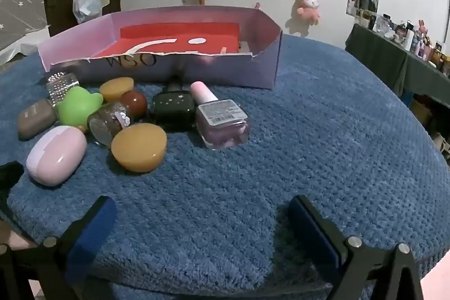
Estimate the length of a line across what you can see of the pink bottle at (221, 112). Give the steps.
Physical span: about 3.5 cm
Edge pixels: (195, 117), (241, 109)
Span in pixels = sqrt((241 - 195)^2 + (117 - 109)^2) = 47 px
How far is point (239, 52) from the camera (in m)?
0.308
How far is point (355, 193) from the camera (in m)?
0.111
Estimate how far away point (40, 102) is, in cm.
17.6
